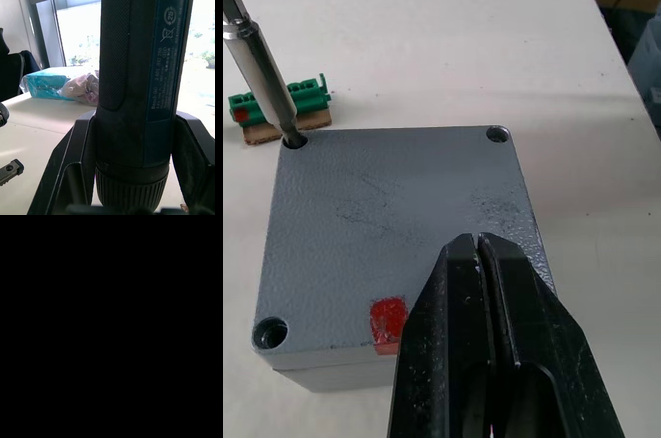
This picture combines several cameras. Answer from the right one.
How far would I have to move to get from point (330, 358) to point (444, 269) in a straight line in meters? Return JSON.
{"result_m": 0.041}
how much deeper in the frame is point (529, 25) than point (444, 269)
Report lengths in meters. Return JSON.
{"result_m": 0.187}
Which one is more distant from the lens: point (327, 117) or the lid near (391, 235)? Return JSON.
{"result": "point (327, 117)"}
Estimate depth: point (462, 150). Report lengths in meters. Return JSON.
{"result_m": 0.128}
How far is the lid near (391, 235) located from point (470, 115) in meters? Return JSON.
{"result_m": 0.132}
